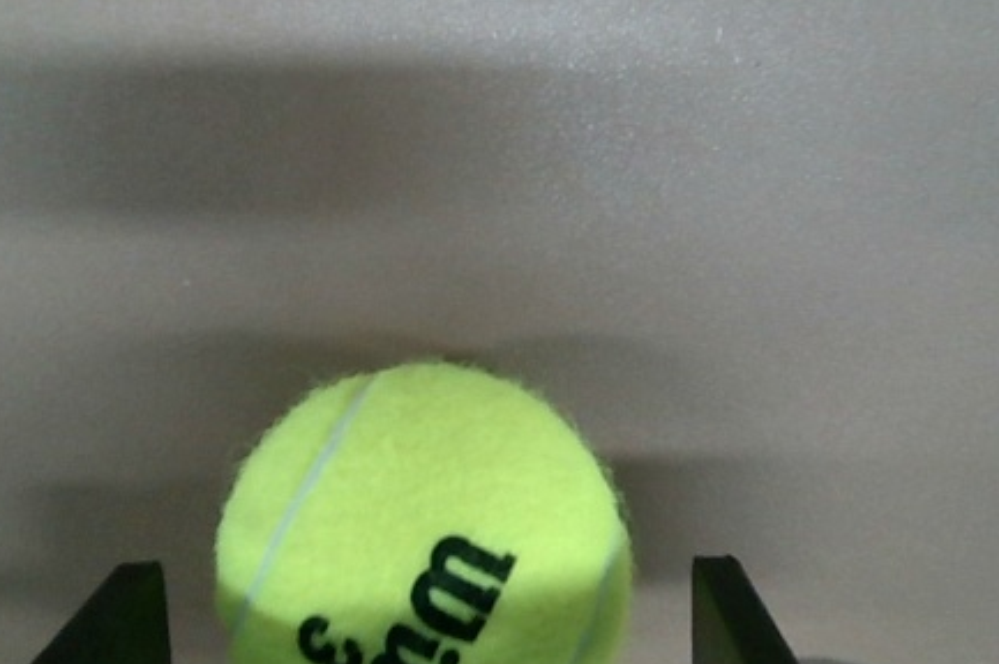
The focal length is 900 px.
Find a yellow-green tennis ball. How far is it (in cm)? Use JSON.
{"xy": [425, 563], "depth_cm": 11.8}
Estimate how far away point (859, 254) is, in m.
0.177
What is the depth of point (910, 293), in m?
0.180
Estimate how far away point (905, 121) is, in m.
0.174
